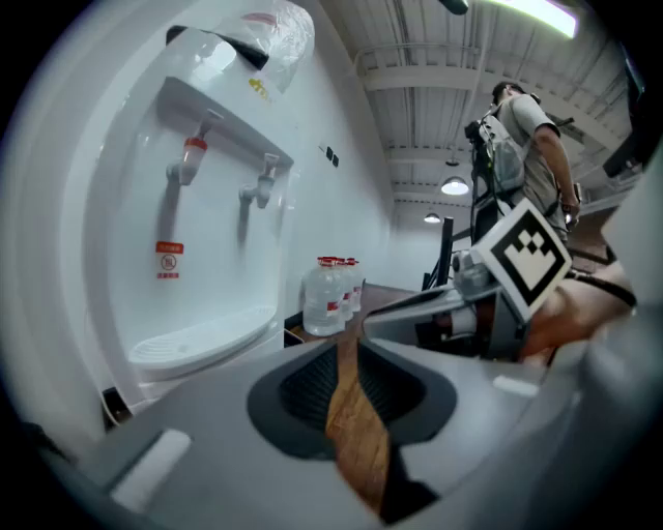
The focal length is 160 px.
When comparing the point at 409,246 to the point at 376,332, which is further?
the point at 409,246

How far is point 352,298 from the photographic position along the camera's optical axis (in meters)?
1.272

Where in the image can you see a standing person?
[520, 140]

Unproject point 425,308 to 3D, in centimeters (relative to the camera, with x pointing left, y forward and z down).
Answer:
(-7.7, 12.0, 3.9)

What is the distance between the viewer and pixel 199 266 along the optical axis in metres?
0.165

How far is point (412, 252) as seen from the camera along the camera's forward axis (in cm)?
388.7

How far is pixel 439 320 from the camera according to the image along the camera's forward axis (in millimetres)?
109

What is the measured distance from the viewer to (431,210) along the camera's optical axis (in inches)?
153.65

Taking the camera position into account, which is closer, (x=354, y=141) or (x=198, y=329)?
(x=198, y=329)

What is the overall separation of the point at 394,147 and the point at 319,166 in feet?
7.914

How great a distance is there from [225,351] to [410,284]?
13.750 ft

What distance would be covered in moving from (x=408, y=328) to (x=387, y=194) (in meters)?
3.644

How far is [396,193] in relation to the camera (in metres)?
3.815

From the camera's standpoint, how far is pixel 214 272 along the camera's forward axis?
187 mm

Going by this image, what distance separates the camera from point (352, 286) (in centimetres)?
122.5

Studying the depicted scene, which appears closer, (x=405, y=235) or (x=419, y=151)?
(x=419, y=151)

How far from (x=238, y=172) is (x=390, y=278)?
4.120 metres

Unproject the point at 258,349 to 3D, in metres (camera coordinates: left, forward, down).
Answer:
(0.137, 0.238, 0.153)
